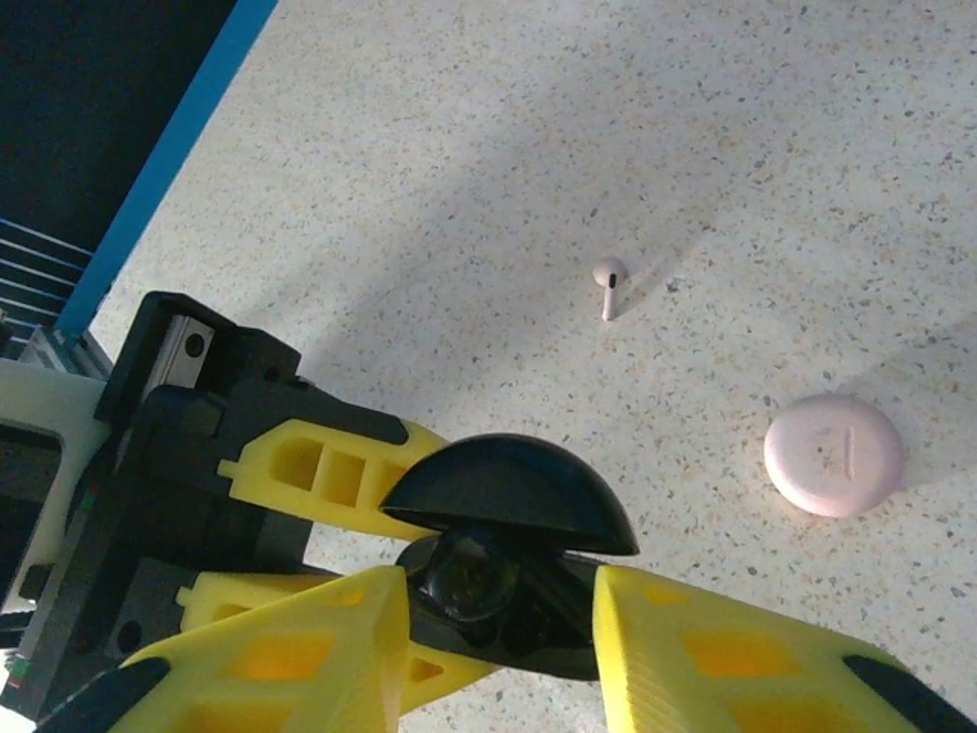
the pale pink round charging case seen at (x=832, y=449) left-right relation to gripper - Right
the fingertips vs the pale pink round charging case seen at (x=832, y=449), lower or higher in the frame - Lower
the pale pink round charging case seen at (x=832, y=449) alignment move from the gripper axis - 13.2 cm to the right, then 5.8 cm down
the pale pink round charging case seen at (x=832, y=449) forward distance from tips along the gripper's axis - 12.8 cm
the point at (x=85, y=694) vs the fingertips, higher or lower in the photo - Lower
